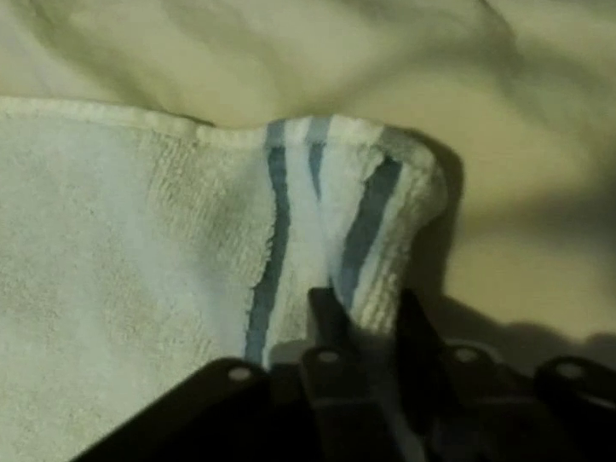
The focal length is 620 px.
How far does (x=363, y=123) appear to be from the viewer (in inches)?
6.55

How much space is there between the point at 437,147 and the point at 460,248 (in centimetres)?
2.9

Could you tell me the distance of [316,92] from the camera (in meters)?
0.198

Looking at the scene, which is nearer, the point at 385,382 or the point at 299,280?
the point at 385,382

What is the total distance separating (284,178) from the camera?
188 mm

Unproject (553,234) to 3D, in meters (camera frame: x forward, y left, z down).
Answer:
(0.170, -0.063, 0.001)

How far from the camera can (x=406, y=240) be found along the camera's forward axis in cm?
16.3

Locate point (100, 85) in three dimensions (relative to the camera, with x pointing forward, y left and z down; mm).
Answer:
(229, 77, -54)

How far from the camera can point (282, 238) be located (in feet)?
0.625

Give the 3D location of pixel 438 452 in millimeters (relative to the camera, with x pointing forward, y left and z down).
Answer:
(127, -26, 45)

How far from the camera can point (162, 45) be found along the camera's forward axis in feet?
0.740

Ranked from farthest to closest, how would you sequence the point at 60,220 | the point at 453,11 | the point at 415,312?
1. the point at 60,220
2. the point at 453,11
3. the point at 415,312

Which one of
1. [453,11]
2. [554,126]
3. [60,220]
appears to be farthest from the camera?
[60,220]

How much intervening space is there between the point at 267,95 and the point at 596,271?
0.358 ft

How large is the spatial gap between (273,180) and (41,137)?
0.098 m

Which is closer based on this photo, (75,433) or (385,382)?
(385,382)

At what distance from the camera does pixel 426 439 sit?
135mm

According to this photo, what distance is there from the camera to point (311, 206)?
0.595ft

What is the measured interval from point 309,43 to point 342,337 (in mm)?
106

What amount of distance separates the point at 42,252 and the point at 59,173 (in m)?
0.032

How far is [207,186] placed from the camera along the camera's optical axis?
198 mm

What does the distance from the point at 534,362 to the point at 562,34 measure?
9.6 centimetres

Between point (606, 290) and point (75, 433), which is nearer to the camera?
point (606, 290)
